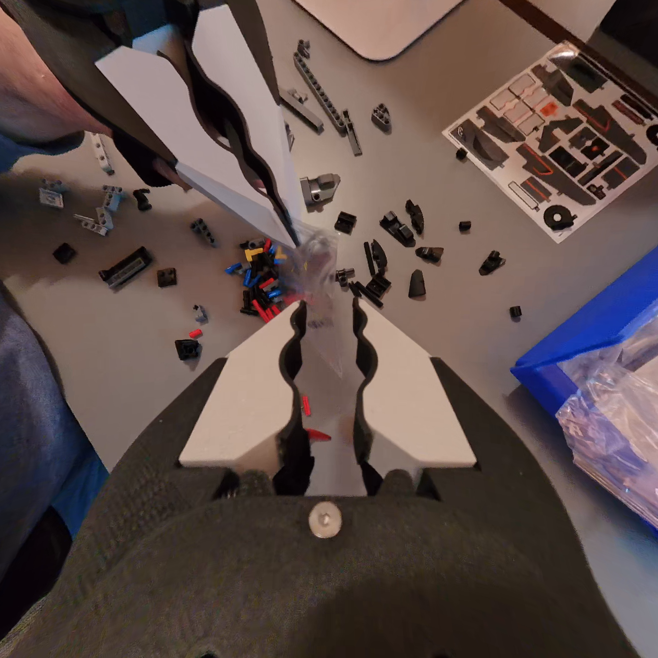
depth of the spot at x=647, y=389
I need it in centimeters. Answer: 16.9 cm
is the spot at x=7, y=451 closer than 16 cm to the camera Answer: no
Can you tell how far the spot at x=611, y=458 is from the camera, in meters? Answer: 0.156 m
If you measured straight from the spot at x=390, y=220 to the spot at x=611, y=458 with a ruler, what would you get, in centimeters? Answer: 22.1 cm
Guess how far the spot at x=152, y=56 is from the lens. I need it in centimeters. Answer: 11.4 cm
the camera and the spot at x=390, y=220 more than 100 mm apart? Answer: yes
